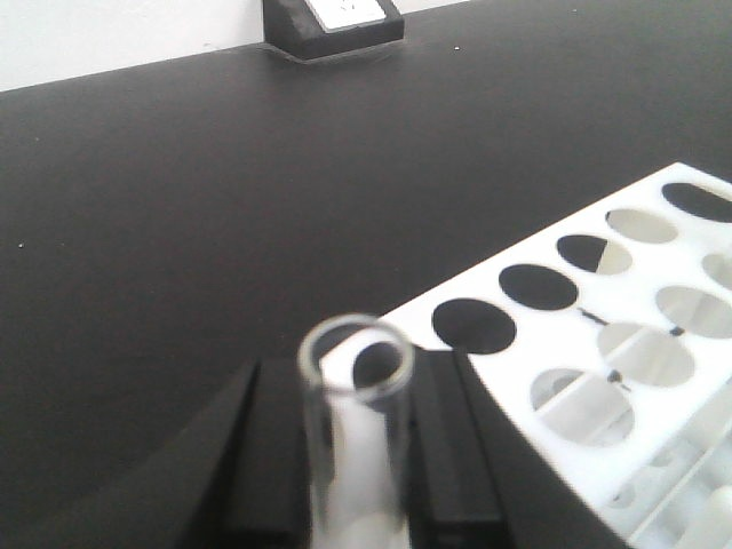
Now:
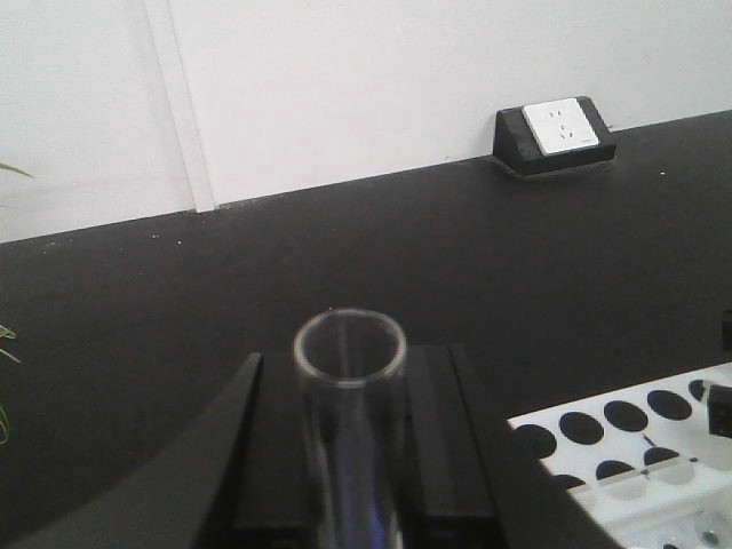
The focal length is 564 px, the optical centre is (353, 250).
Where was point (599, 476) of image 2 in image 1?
[538, 404]
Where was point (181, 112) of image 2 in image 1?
out of view
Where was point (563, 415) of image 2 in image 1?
[436, 307]
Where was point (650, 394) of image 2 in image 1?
[559, 243]
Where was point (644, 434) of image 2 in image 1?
[580, 308]
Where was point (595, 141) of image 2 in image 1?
[381, 14]
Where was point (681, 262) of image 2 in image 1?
[501, 127]
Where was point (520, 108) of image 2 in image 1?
out of view
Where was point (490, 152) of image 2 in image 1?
[260, 39]
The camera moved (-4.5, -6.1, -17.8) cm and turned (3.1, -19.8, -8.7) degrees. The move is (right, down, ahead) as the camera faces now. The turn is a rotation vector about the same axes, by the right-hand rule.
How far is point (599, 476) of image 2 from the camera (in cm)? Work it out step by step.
Same point in image 1: (538, 404)
Lens distortion: small
Without the rotation = (538, 404) rotated by (-3.1, 19.8, 8.7) degrees = (762, 521)
Parallax in x = 762 - 599 = 163 px
Pixels from centre = 762 - 353 = 409 px
Depth = (focal length * move right - pixels from centre * move ahead) / parallax = (564 * (-4.5) - 409 * (-17.8)) / 163 = (-2538 - (-7280.2)) / 163 = 4742.2 / 163 = 29.1 cm
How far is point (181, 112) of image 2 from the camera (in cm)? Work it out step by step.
Same point in image 1: out of view, so can't triangulate
Depth: about 69.5 cm
